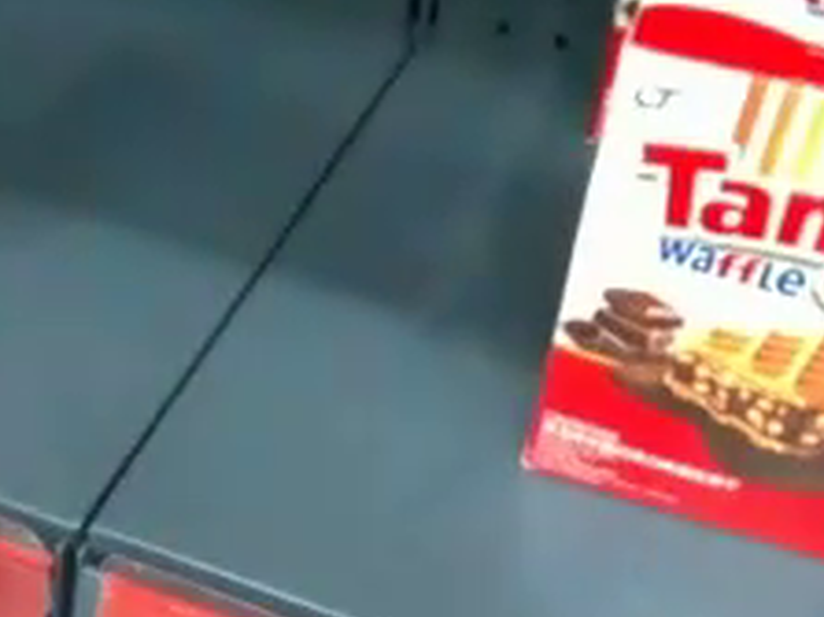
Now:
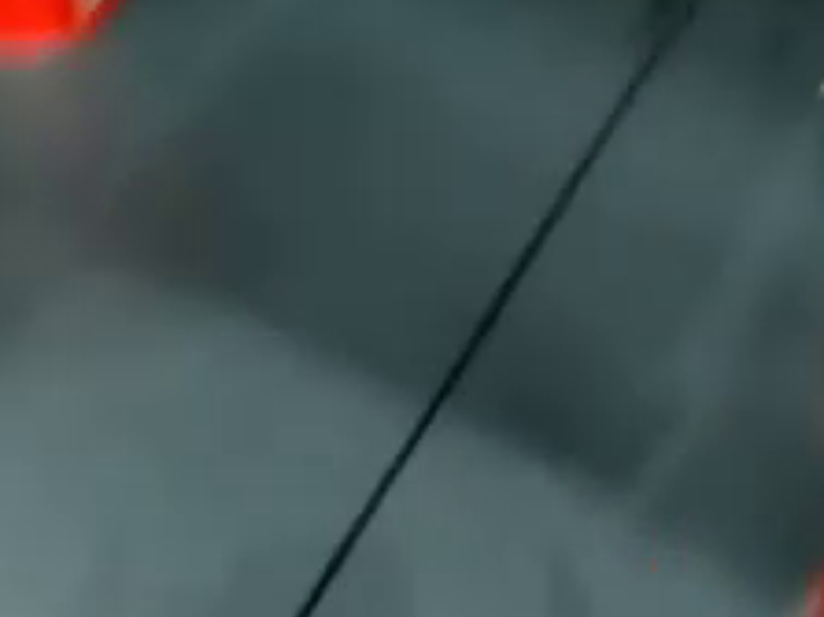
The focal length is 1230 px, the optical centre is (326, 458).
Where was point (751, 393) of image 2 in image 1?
[501, 247]
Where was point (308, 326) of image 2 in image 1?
[155, 226]
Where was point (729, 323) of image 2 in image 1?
[481, 206]
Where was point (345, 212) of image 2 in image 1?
[178, 152]
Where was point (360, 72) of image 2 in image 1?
[183, 64]
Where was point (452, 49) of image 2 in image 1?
[254, 47]
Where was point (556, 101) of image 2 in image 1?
[338, 76]
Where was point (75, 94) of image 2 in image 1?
out of view
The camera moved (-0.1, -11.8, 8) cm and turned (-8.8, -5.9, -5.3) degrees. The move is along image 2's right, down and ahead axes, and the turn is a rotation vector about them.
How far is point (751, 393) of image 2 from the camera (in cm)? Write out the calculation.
Match in image 1: (501, 247)
Lens distortion: small
Corrected for the turn = (501, 247) rotated by (8.8, 5.9, 5.3) degrees = (671, 63)
Parallax in y = 63 − 393 = -330 px
Pixels from centre = 63 − 458 = -395 px
Depth = (focal length × move down − pixels from centre × move ahead) / parallax = (1230 × (-11.8) − (-395) × 8) / (-330) = (-14514 − (-3160)) / (-330) = -11354 / (-330) = 34.4 cm
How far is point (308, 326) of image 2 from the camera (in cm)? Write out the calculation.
Match in image 1: (155, 226)
Lens distortion: small
Corrected for the turn = (155, 226) rotated by (8.8, 5.9, 5.3) degrees = (310, 16)
Parallax in y = 16 − 326 = -310 px
Pixels from centre = 16 − 458 = -442 px
Depth = (focal length × move down − pixels from centre × move ahead) / parallax = (1230 × (-11.8) − (-442) × 8) / (-310) = (-14514 − (-3536)) / (-310) = -10978 / (-310) = 35.4 cm
